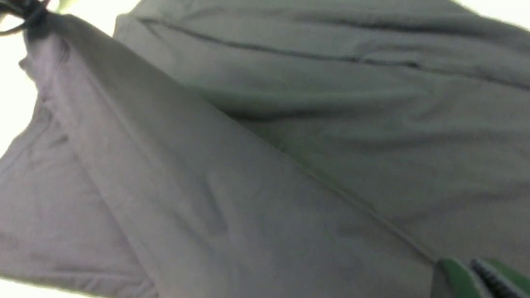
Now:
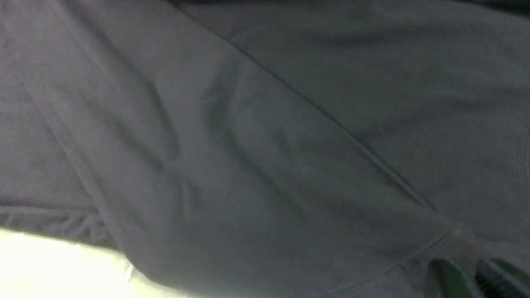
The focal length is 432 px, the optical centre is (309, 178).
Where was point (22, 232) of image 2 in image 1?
[99, 297]
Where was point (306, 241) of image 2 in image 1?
out of view
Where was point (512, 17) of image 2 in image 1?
[524, 127]
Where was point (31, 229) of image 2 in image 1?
[107, 296]
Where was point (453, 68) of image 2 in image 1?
[476, 166]
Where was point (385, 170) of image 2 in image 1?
[420, 250]
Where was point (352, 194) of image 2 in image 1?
[390, 271]
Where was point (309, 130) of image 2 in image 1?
[352, 215]
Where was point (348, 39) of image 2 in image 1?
[384, 144]
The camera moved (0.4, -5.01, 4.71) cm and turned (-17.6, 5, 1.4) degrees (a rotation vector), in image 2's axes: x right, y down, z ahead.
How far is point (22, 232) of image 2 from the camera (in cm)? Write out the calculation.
Same point in image 1: (99, 297)
Lens distortion: small
Without the rotation = (99, 297) rotated by (17.6, -5, -1.4) degrees = (61, 169)
Parallax in y = 169 − 232 = -63 px
Pixels from centre = 169 − 178 = -9 px
Depth = (focal length × move down − pixels from centre × move ahead) / parallax = (432 × (-5.01) − (-9) × 4.71) / (-63) = (-2164.32 − (-42.39)) / (-63) = -2121.93 / (-63) = 33.7 cm
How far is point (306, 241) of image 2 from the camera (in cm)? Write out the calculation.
Same point in image 1: out of view, so can't triangulate
Depth ≈ 31.9 cm
